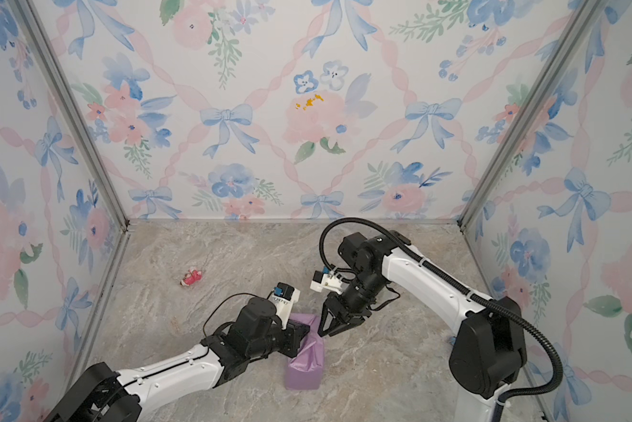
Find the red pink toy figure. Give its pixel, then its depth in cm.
(192, 275), 106.2 cm
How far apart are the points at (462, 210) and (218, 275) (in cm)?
88.0
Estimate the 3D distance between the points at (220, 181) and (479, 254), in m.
0.908
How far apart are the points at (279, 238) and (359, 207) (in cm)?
30.5
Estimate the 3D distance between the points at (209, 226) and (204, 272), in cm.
20.2
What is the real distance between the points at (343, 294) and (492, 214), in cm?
70.1
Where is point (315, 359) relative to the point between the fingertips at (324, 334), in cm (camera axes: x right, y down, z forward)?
-2.5, 4.8, -3.6
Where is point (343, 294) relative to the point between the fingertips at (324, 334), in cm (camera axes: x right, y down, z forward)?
3.4, -9.6, -4.3
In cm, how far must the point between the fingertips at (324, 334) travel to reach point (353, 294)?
13.0
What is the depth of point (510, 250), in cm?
105.7
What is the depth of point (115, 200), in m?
1.199
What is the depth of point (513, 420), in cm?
83.6
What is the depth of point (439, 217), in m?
1.295
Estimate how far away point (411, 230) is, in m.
1.230
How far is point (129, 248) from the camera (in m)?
1.188
